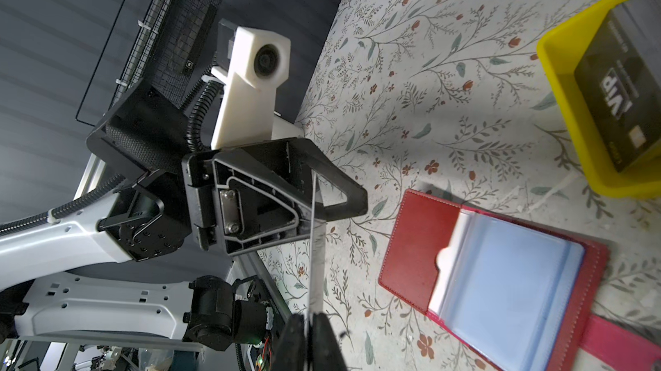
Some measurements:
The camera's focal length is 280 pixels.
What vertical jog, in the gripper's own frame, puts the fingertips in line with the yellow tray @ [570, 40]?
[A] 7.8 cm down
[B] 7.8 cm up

B

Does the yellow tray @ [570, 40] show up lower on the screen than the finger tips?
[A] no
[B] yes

A

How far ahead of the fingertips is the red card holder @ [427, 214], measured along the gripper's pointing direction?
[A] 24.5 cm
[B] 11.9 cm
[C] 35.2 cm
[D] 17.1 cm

D

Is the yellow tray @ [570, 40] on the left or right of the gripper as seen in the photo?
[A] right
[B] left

A

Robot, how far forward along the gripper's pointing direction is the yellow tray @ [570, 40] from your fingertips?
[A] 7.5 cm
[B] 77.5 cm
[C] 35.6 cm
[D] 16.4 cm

D

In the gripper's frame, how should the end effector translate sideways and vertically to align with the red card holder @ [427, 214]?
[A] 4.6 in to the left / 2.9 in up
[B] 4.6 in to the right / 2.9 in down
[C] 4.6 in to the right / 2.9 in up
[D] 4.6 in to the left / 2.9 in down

B

